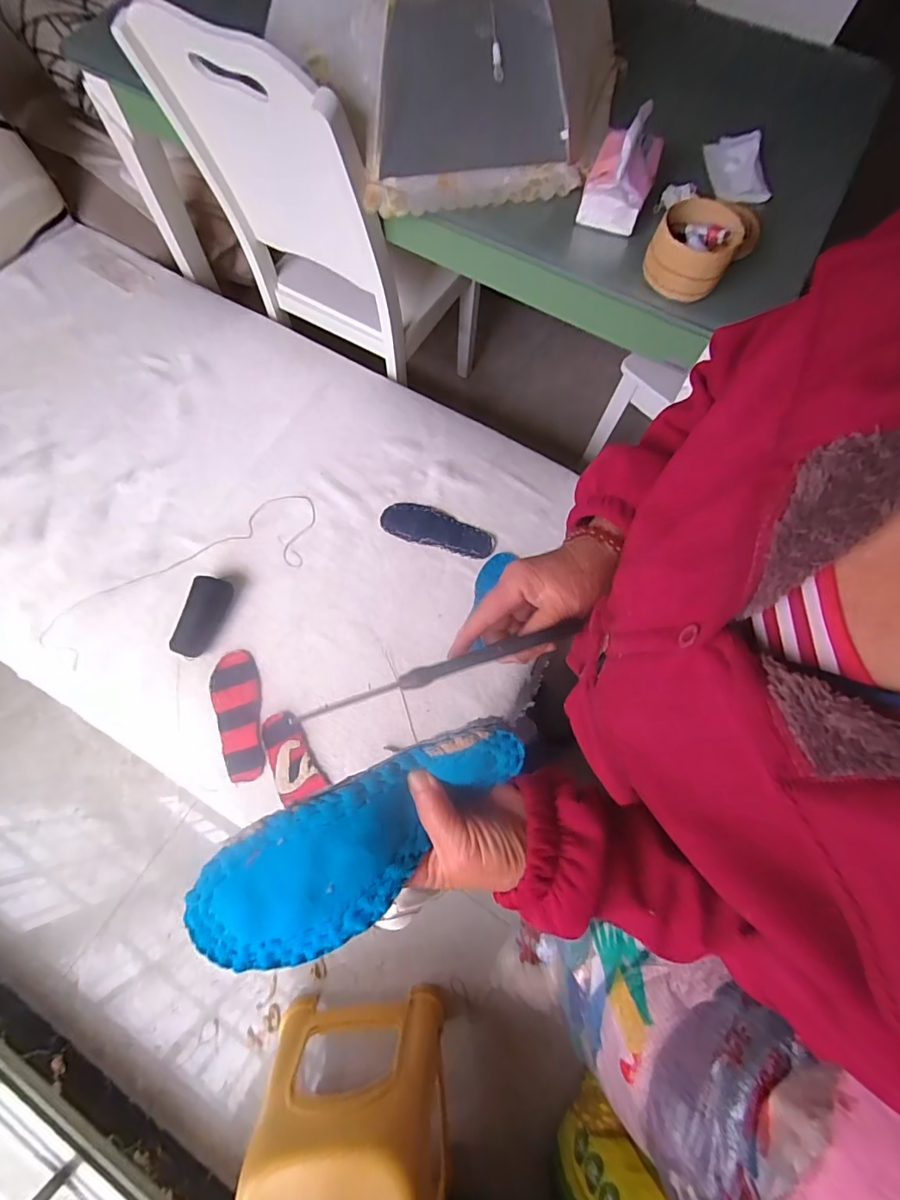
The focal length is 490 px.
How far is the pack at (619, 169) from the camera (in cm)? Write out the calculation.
Opposite edges: (652, 100), (595, 230)
True size ≈ 21.1 cm
Size in the image = √((652 − 595)² + (230 − 100)²) = 142 px
Depth = focal length × true size / size in the image = 490 × 21.1 / 142 = 72.8 cm
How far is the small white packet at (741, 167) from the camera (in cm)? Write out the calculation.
Opposite edges: (743, 133), (754, 205)
True size ≈ 11.9 cm
Size in the image = √((754 − 743)² + (205 − 133)²) = 73 px
Depth = focal length × true size / size in the image = 490 × 11.9 / 73 = 79.9 cm
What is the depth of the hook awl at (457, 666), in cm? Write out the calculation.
Opposite edges: (301, 717), (584, 624)
True size ≈ 20.4 cm
Size in the image = √((584 − 301)² + (717 − 624)²) = 298 px
Depth = focal length × true size / size in the image = 490 × 20.4 / 298 = 33.5 cm
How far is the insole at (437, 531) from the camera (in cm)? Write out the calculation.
Opposite edges: (381, 513), (496, 544)
True size ≈ 23.5 cm
Size in the image = √((496 − 381)² + (544 − 513)²) = 119 px
Depth = focal length × true size / size in the image = 490 × 23.5 / 119 = 96.8 cm
